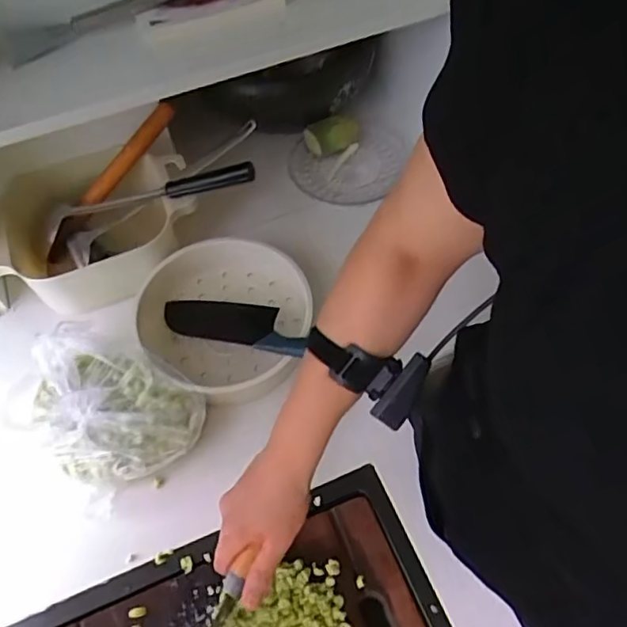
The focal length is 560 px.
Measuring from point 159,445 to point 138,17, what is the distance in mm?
498

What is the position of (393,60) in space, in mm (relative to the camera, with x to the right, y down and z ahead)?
(126, -396, 879)

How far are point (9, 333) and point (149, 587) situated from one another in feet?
1.39

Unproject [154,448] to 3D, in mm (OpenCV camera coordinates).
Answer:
(-178, 151, 628)

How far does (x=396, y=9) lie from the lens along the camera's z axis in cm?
67.4

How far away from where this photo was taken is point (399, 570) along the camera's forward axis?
590 mm

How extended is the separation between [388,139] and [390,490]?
0.57 meters

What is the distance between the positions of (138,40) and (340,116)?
36.4cm

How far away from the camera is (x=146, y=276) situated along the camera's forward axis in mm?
739

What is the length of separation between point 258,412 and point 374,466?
0.15m

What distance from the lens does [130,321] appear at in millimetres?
817

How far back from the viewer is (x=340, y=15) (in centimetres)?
66.6

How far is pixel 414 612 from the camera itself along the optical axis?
561 millimetres

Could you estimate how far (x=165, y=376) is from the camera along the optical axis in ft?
2.17

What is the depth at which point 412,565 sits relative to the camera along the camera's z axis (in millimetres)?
600

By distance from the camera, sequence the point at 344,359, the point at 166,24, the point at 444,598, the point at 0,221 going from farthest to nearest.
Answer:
the point at 0,221 > the point at 166,24 > the point at 444,598 > the point at 344,359

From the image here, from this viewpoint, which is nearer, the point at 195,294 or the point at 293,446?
the point at 293,446

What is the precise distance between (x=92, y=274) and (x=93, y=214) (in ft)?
0.39

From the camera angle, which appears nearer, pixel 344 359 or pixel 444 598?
pixel 344 359

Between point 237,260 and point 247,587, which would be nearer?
point 247,587

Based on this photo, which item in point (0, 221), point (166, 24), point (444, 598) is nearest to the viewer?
point (444, 598)

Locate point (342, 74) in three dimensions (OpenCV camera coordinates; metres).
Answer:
(0.045, -0.372, 0.876)

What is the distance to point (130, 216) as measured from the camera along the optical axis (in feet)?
2.54
